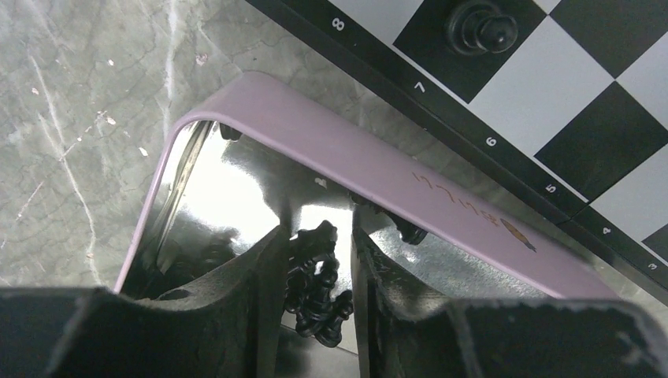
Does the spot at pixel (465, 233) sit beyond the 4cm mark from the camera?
yes
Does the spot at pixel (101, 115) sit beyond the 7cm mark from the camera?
yes
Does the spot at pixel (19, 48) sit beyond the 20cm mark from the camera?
no
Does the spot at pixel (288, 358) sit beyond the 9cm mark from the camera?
yes
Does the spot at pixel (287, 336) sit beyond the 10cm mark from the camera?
yes
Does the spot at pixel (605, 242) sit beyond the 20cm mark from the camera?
no
